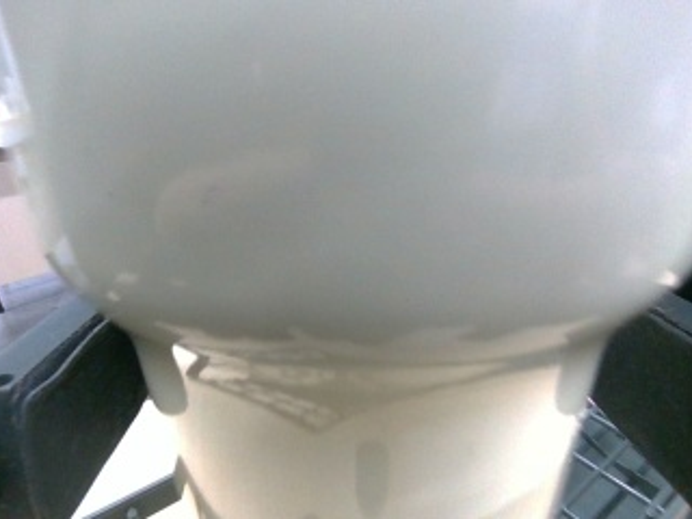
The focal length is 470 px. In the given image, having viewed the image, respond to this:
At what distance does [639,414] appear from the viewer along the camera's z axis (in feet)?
0.268

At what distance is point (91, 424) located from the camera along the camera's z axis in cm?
7.4

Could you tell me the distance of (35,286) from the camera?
1.938m

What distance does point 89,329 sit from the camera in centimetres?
7.5

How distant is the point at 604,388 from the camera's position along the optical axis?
89mm

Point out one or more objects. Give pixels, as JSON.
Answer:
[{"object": "cup", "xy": [368, 217]}]

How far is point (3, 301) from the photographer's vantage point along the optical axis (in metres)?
1.829

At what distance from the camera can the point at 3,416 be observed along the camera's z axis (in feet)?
0.183
